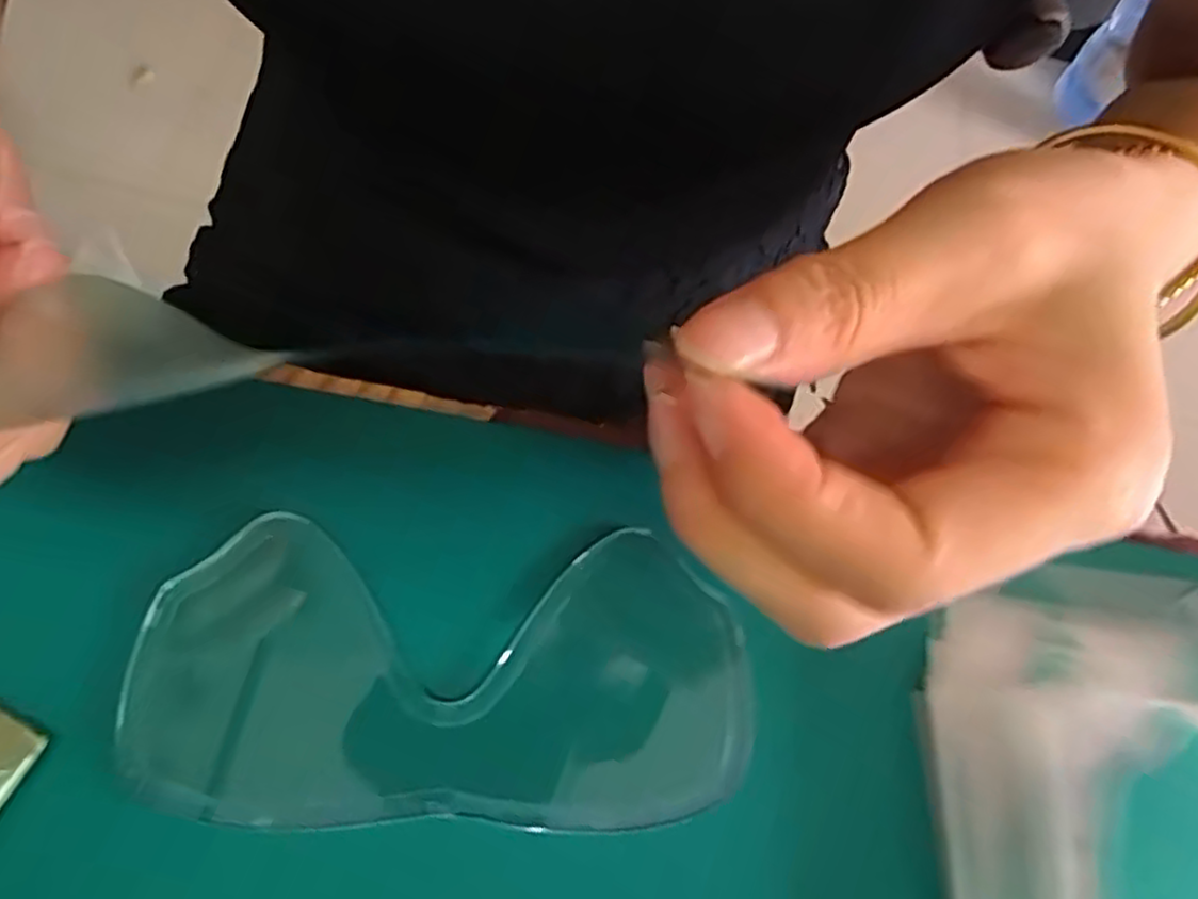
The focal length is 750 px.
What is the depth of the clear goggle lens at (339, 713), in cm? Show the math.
Opposite edges: (118, 697), (754, 693)
Physical size ≈ 14.9 cm
Size in pixels = √((754 - 118)² + (697 - 693)²) = 636 px
Distance = focal length · physical size / size in pixels = 750 · 14.9 / 636 = 17.6 cm
